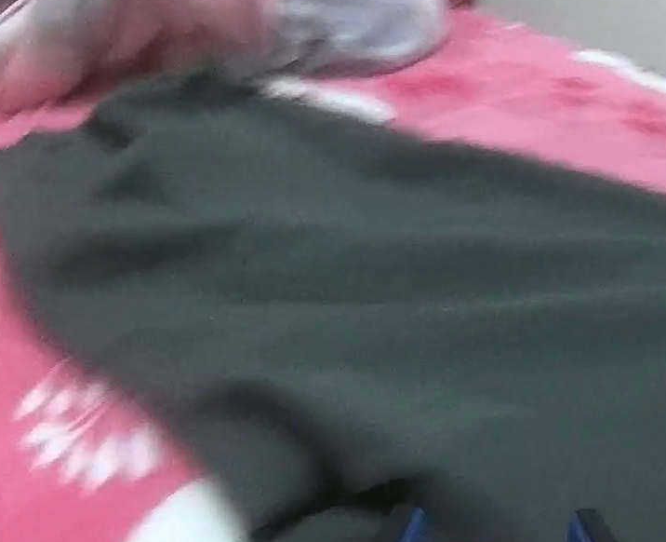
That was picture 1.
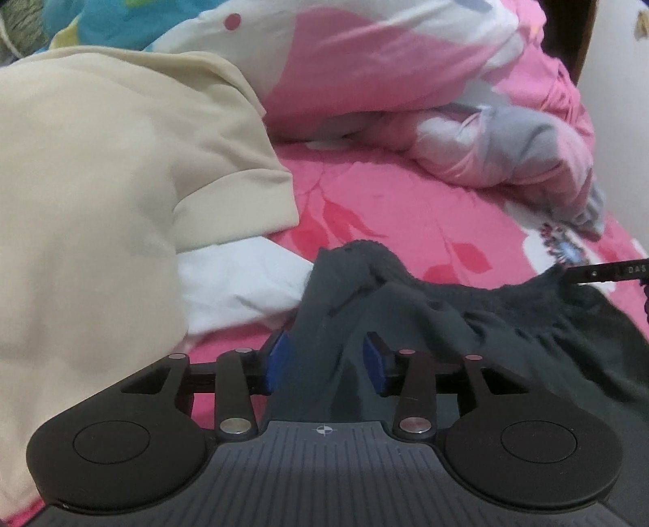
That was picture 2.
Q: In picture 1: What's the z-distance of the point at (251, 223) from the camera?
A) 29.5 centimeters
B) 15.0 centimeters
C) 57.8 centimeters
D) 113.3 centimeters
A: A) 29.5 centimeters
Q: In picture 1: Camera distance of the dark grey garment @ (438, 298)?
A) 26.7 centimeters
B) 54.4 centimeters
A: A) 26.7 centimeters
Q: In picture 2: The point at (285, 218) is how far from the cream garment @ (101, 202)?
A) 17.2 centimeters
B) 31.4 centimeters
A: A) 17.2 centimeters
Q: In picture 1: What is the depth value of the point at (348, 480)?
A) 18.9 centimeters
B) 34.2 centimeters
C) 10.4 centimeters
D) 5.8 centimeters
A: A) 18.9 centimeters
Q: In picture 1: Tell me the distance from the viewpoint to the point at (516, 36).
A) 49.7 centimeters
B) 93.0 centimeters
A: B) 93.0 centimeters
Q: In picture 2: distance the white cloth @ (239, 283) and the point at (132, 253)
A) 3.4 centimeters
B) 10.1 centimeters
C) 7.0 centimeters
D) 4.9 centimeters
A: C) 7.0 centimeters
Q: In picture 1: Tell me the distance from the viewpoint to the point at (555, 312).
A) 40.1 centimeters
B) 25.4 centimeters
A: B) 25.4 centimeters
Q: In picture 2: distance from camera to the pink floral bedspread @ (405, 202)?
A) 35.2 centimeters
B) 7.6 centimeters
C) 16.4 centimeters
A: A) 35.2 centimeters
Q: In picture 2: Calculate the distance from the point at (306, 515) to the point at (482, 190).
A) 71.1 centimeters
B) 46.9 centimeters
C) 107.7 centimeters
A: B) 46.9 centimeters
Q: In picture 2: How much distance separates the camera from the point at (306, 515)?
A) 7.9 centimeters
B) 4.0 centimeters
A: B) 4.0 centimeters
